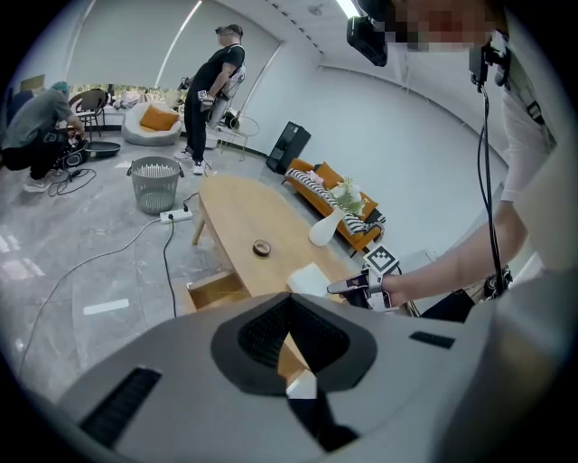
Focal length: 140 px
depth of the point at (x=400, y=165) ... 1.64 m
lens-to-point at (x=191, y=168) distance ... 1.34 m
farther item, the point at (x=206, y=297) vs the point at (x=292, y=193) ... the point at (x=292, y=193)
